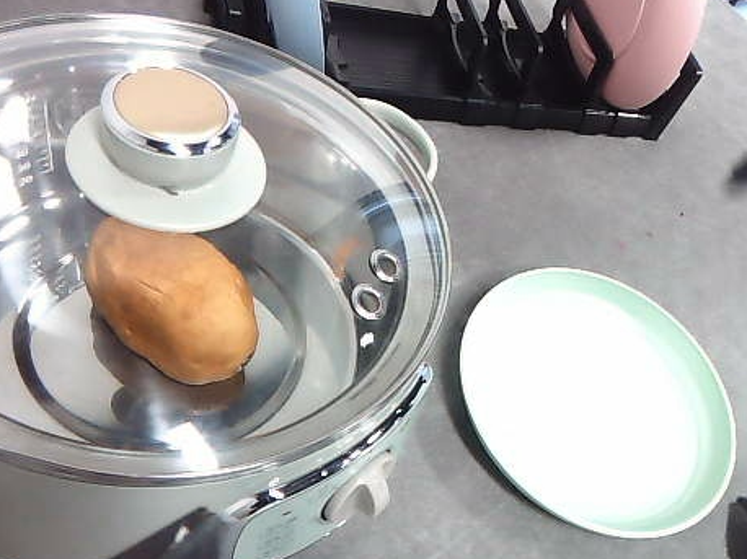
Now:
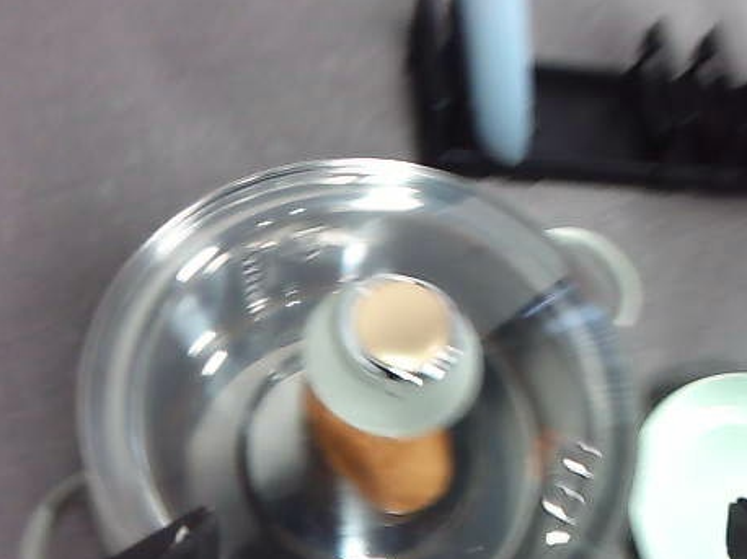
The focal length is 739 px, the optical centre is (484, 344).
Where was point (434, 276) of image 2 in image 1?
hidden
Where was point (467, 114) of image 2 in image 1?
[263, 25]
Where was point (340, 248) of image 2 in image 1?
hidden
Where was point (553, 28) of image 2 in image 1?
out of view
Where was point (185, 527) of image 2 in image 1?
on the gripper
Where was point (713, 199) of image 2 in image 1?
[521, 131]
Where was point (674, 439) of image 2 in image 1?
[501, 335]
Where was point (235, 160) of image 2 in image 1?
hidden
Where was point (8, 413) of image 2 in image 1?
out of view
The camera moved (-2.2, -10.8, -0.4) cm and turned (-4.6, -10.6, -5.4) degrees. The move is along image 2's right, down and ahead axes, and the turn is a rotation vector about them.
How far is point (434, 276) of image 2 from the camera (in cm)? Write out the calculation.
Same point in image 1: hidden, so can't triangulate
Depth ≈ 43.0 cm
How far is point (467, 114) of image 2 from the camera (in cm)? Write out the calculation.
Same point in image 1: (263, 25)
Lens distortion: small
Corrected for the turn = (263, 25) rotated by (4.6, 10.6, 5.4) degrees = (433, -49)
Parallax in y = -49 − 114 = -163 px
Pixels from centre = -49 − 344 = -393 px
Depth = (focal length × move down − pixels from centre × move ahead) ÷ parallax = (739 × (-10.8) − (-393) × (-0.4)) ÷ (-163) = (-7981.2 − 157.2) ÷ (-163) = -8138.4 ÷ (-163) = 49.9 cm
